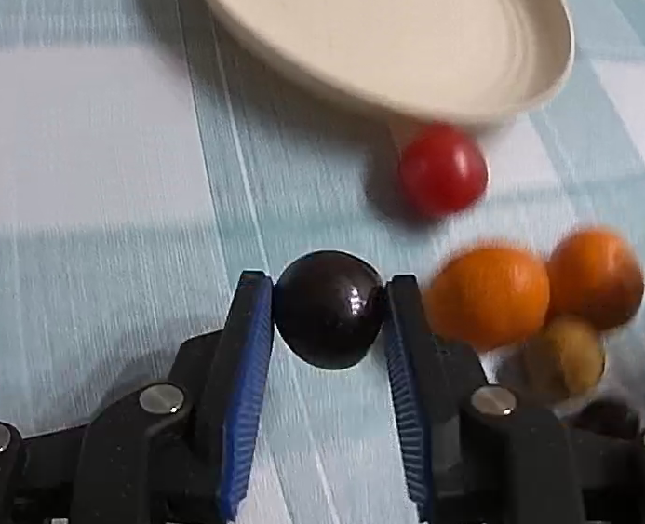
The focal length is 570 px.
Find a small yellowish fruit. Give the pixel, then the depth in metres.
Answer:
(562, 359), 0.189 metres

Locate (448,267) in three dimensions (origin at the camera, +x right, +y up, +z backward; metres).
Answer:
(0.041, -0.002, -0.184)

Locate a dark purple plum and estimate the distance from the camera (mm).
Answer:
(329,320), 130 mm

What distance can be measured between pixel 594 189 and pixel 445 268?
0.14 metres

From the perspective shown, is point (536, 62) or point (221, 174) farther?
point (536, 62)

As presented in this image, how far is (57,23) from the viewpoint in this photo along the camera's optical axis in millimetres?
205

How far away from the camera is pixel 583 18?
0.35m

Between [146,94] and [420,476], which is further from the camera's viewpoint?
[146,94]

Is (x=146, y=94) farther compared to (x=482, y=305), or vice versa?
(x=146, y=94)

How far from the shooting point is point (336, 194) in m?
0.22

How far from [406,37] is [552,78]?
77 millimetres

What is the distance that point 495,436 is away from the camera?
0.08 meters

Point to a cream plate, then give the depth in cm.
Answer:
(391,25), 26.9 cm

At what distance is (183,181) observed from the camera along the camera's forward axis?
0.654ft

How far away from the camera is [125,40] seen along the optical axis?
8.42 inches

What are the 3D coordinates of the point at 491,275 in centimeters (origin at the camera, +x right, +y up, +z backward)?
(5.3, -0.6, -17.6)

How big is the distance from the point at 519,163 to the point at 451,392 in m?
0.20

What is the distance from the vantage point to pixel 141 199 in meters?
0.19

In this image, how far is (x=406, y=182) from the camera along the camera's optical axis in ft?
0.71

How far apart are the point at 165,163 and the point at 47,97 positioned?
0.05 metres
